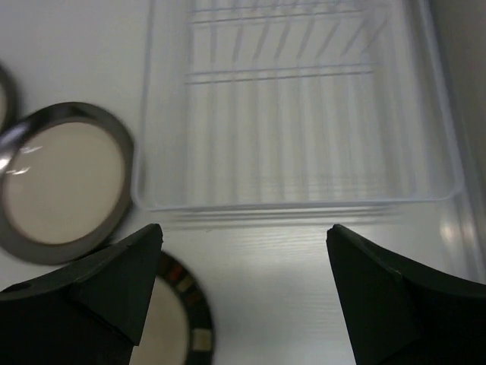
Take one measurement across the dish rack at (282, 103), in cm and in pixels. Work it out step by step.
Actual span ~ 43.8 cm
Opposite edges: (143, 105), (447, 105)
Apparent span = 447 - 143 = 304 px
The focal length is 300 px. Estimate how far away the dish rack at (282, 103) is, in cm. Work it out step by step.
Depth = focal length * actual span / apparent span = 300 * 43.8 / 304 = 43.2 cm
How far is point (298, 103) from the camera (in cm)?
42.3
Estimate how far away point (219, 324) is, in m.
0.360
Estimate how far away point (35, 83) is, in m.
0.454
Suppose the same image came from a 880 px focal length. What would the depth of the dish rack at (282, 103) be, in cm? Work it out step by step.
Depth = focal length * actual span / apparent span = 880 * 43.8 / 304 = 126.8 cm
